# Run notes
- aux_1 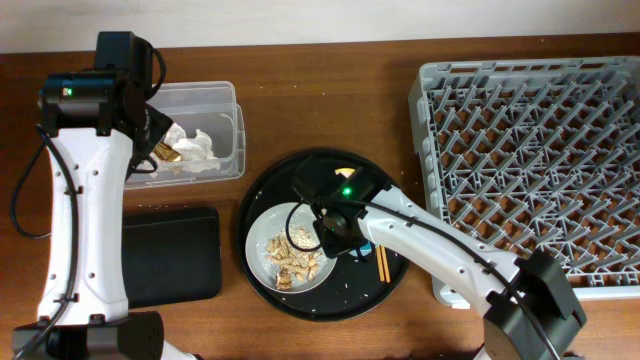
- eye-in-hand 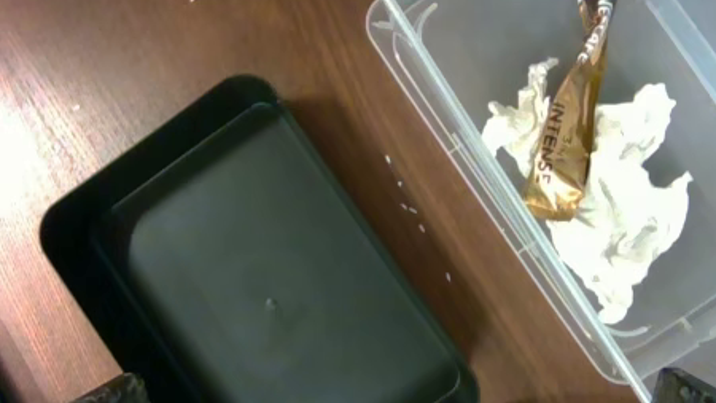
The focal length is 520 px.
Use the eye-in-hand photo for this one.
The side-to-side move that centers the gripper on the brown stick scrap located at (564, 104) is 102 mm to the right.
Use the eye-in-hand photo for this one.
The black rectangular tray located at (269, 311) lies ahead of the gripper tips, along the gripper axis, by 231 mm.
